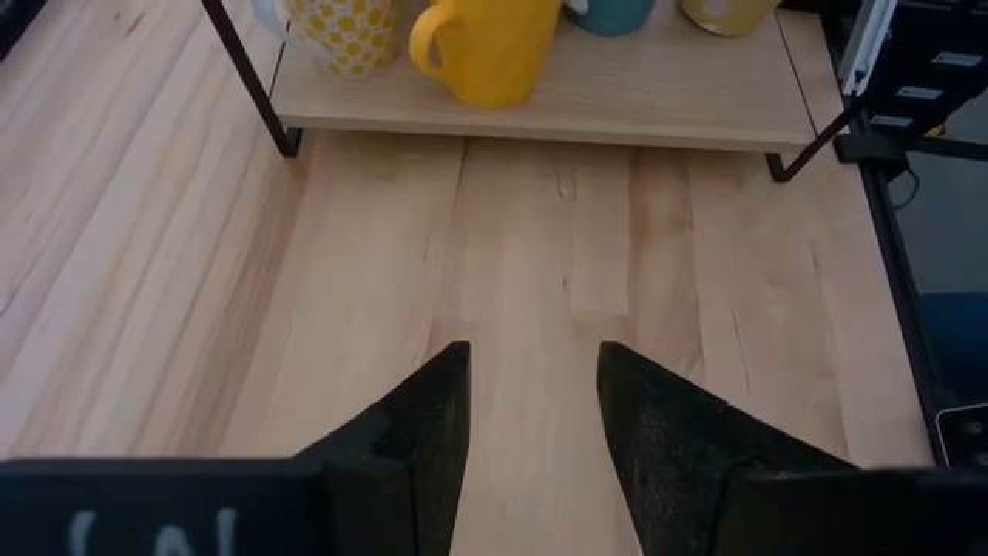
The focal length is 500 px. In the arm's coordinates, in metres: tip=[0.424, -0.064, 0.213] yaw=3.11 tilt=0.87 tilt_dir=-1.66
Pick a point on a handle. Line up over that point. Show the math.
Handle: pixel (426, 28)
Going straight down, the gripper lands at: (490, 497)
Offset right in the picture ≈ -0.045 m
Offset up in the picture ≈ 0.228 m
Picture right, in the arm's axes = (cos(yaw), sin(yaw)) = (cos(3.11), sin(3.11)) = (-1.000, 0.032)
Picture up, in the arm's axes = (-sin(yaw), cos(yaw)) = (-0.032, -1.000)
Move = offset right × picture right + offset up × picture up = -0.045 × (-1.000, 0.032) + 0.228 × (-0.032, -1.000) = (0.038, -0.229) m
New position = tip + move = (0.424, -0.064) + (0.038, -0.229) = (0.462, -0.293) m
Distance to move = √(0.038² + (-0.229)²) = 0.232 m
Lined up before moving (within 0.02 m)? 0.232 ≥ 0.02, so no
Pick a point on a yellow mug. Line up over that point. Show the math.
Yellow mug: pixel (488, 33)
Going straight down, the gripper lands at: (490, 497)
Offset right in the picture ≈ -0.010 m
Offset up in the picture ≈ 0.243 m
Picture right, in the arm's axes = (cos(yaw), sin(yaw)) = (cos(3.11), sin(3.11)) = (-1.000, 0.032)
Picture up, in the arm's axes = (-sin(yaw), cos(yaw)) = (-0.032, -1.000)
Move = offset right × picture right + offset up × picture up = -0.010 × (-1.000, 0.032) + 0.243 × (-0.032, -1.000) = (0.002, -0.243) m
New position = tip + move = (0.424, -0.064) + (0.002, -0.243) = (0.426, -0.307) m
Distance to move = √(0.002² + (-0.243)²) = 0.243 m
Lined up before moving (within 0.02 m)? 0.243 ≥ 0.02, so no
